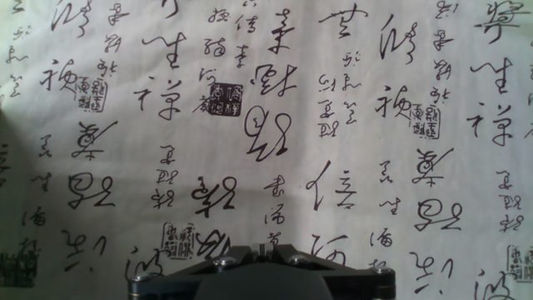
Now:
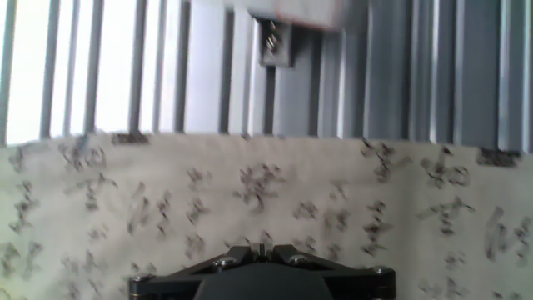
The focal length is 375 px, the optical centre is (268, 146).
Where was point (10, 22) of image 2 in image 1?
out of view
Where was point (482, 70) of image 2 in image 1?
out of view
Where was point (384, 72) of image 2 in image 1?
out of view
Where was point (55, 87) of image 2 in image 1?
out of view
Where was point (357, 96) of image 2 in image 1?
out of view
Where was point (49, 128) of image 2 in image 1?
out of view
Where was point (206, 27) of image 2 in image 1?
out of view
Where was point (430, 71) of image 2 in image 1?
out of view
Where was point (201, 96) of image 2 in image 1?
out of view
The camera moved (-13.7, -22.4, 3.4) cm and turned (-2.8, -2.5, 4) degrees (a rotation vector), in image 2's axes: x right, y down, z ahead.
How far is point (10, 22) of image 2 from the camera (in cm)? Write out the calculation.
In image 1: out of view, so can't triangulate
Depth ≈ 33.9 cm
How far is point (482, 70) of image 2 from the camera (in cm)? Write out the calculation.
In image 1: out of view, so can't triangulate
Depth ≈ 32.4 cm
